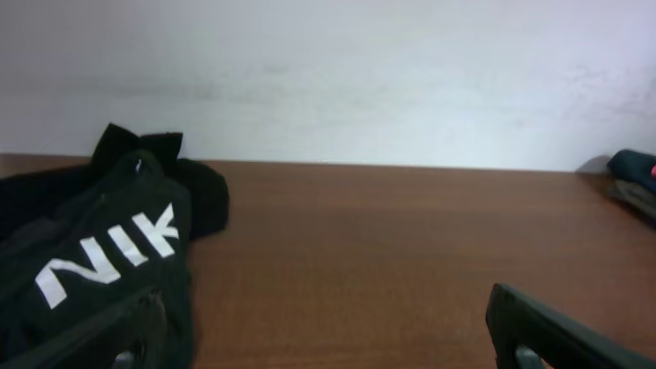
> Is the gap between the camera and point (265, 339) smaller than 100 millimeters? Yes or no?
No
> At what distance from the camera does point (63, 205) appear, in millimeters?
Maybe 422 millimeters.
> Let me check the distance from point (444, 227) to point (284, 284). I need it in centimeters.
approx 25.1 centimeters
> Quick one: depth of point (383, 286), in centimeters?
37.9 centimeters, roughly.
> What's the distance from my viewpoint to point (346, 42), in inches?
Its depth is about 21.1 inches.
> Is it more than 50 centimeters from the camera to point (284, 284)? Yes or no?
No
